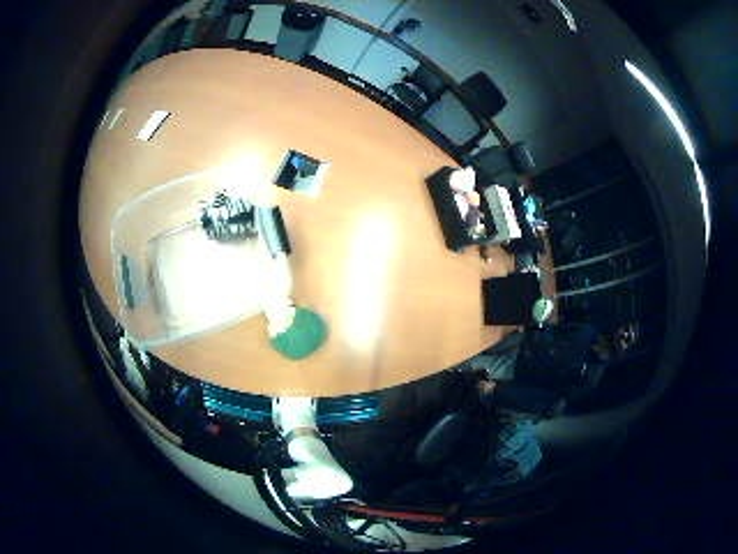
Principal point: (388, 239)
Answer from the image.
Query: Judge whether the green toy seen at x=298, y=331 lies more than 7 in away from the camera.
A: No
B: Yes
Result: B
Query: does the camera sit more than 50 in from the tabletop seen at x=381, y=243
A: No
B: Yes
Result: A
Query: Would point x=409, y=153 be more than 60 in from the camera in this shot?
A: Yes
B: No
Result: B
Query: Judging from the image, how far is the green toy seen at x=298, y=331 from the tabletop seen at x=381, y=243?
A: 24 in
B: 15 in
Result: B
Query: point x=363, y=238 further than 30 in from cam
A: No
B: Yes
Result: A
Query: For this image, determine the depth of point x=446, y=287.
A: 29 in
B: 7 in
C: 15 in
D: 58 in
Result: A
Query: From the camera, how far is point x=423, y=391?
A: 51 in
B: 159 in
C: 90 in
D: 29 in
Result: A
